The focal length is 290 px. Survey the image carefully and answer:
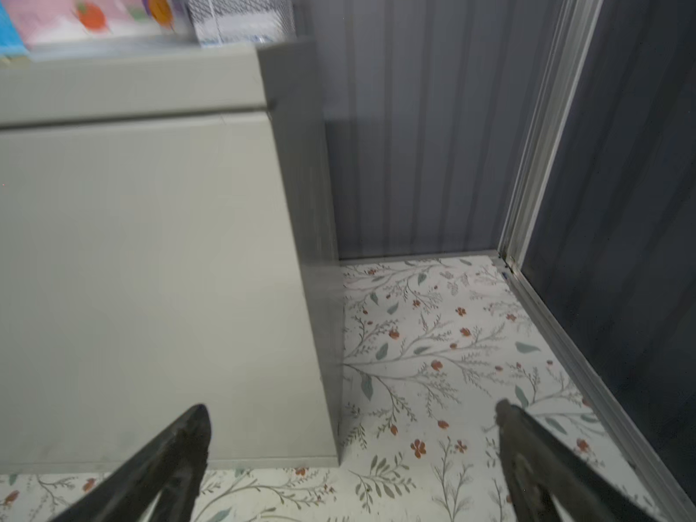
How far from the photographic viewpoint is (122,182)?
14.3 centimetres

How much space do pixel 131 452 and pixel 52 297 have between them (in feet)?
0.667

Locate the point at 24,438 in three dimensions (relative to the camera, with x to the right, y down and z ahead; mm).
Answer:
(-312, 160, 295)

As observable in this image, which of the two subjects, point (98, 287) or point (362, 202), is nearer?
point (98, 287)

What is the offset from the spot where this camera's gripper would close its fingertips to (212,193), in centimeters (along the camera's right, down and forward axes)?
(-6.8, -7.9, 4.9)

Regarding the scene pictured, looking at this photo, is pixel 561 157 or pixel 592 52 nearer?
pixel 592 52

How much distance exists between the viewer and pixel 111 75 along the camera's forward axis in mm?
117

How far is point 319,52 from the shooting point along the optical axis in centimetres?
42.3

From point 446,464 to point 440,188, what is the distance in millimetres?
408

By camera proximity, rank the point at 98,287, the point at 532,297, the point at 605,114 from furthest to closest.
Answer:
the point at 532,297, the point at 605,114, the point at 98,287

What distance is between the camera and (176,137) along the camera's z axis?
0.428 feet

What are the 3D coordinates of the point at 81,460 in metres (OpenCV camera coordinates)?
(-0.279, 0.196, 0.320)

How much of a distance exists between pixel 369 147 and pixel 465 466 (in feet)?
1.436

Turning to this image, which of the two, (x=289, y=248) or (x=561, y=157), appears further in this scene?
(x=561, y=157)

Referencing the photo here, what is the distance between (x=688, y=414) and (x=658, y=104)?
0.306m

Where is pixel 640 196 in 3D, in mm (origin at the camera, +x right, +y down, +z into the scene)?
(342, -70, 331)

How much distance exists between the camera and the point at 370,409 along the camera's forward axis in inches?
14.18

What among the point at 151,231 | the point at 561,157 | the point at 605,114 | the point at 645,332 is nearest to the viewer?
the point at 151,231

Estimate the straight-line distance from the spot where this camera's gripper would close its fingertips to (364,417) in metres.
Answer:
0.288

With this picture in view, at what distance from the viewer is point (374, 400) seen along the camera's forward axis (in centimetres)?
36.9

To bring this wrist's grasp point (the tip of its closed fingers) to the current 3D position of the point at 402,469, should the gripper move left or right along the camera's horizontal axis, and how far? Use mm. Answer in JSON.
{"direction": "right", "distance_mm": 56}

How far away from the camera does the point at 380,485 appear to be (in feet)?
0.986

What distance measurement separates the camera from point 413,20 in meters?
0.400

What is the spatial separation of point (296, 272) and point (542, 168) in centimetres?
50.8

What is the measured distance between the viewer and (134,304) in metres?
0.188

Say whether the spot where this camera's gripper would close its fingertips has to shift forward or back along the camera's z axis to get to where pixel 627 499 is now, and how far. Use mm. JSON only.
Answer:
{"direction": "back", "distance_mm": 39}

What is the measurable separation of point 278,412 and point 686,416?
416 mm
